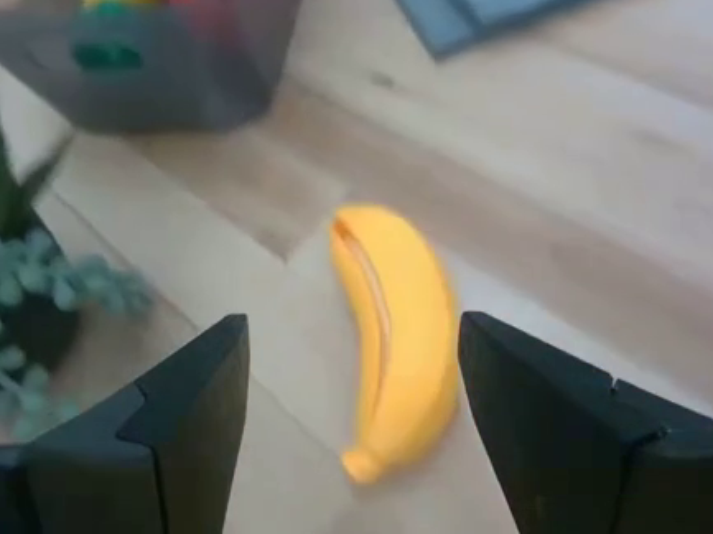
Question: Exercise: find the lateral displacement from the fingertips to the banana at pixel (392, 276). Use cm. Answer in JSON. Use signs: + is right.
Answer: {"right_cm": 1.9}

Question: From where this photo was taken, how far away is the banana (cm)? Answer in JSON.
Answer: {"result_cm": 18.2}

